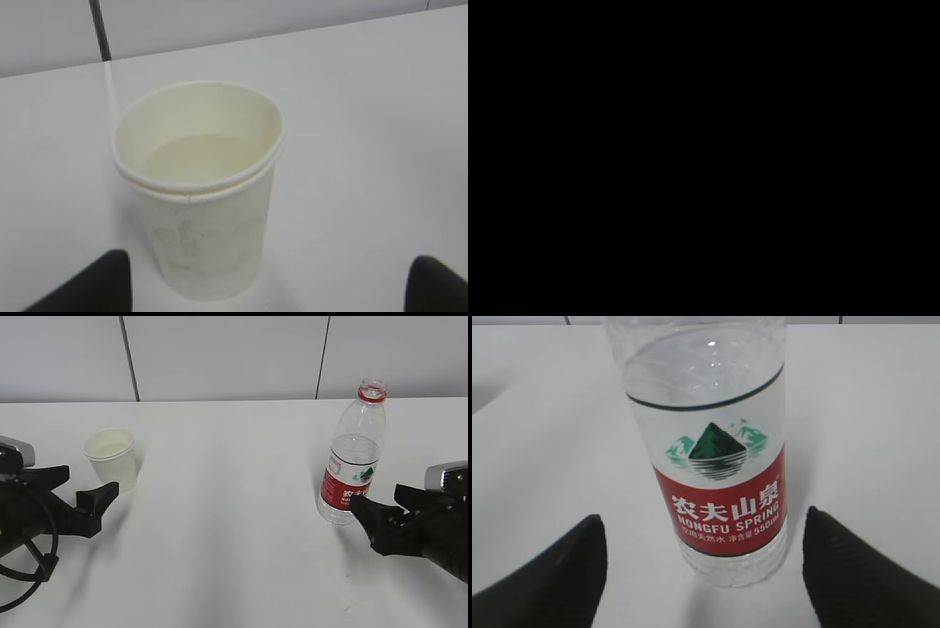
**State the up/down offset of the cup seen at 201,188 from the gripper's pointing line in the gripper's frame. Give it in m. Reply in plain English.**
It's 0.014 metres up.

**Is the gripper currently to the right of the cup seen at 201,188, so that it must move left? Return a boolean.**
True

